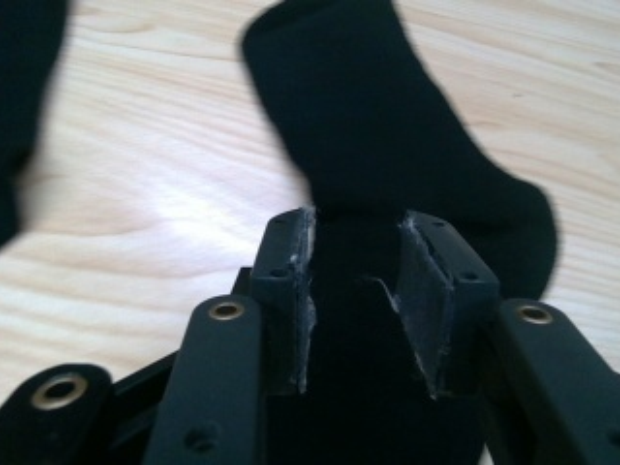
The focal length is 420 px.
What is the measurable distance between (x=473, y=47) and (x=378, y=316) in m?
0.16

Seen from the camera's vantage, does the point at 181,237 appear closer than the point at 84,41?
Yes

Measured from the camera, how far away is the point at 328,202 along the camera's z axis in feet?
0.52

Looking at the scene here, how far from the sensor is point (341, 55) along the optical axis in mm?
197

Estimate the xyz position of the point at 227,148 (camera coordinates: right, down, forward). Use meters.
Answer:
(-0.034, -0.035, 0.177)

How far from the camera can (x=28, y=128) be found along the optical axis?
181mm

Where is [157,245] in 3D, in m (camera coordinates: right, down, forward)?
(-0.055, 0.005, 0.155)

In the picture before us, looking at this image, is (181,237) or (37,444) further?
(181,237)

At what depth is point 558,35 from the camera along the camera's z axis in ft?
0.71

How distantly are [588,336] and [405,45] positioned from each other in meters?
0.15

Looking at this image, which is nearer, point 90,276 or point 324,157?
point 90,276

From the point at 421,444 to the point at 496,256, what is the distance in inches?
2.94

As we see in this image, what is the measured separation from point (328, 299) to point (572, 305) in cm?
8.6

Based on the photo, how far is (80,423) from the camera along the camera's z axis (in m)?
0.05

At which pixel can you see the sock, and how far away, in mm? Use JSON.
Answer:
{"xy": [367, 124], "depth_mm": 178}

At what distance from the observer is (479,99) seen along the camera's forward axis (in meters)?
0.19

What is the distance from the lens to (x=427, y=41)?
0.698ft

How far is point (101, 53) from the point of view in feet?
0.68
